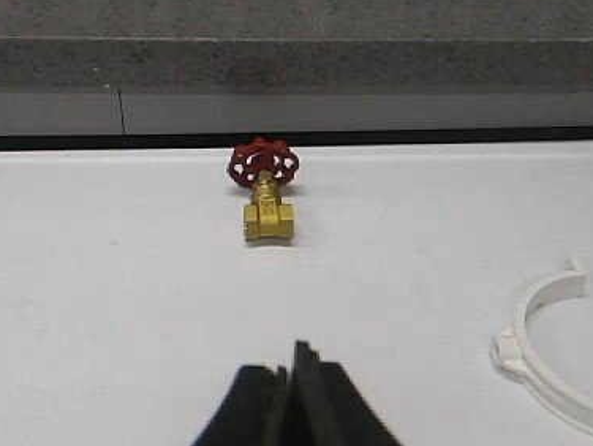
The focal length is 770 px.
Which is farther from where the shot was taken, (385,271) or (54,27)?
(54,27)

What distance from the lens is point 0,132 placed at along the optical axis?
61.0cm

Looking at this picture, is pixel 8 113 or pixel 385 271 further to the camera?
pixel 8 113

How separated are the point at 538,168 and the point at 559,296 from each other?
150 mm

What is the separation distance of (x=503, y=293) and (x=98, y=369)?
0.260m

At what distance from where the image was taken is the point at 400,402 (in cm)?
43.5

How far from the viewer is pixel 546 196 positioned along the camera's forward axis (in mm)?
590

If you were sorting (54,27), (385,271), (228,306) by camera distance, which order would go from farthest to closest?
(54,27) → (385,271) → (228,306)

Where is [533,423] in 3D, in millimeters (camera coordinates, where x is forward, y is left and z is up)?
(428, -130, -110)

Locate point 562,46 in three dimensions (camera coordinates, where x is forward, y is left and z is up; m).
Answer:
(0.588, -0.199, 0.132)

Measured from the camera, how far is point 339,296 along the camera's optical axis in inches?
19.67

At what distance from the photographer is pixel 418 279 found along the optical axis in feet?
1.693

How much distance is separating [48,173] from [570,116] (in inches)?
16.74

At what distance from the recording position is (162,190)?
22.77 inches

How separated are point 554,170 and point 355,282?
0.213 metres

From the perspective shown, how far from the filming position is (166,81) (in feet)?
1.904

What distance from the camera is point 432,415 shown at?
430 millimetres

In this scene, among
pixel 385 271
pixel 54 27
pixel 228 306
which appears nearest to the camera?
pixel 228 306

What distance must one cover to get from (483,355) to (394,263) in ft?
0.302

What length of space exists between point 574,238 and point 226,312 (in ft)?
0.834

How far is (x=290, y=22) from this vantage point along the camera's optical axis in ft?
1.931

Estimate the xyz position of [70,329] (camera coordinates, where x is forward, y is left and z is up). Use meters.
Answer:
(0.465, 0.136, -0.064)

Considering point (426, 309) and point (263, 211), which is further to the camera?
point (263, 211)
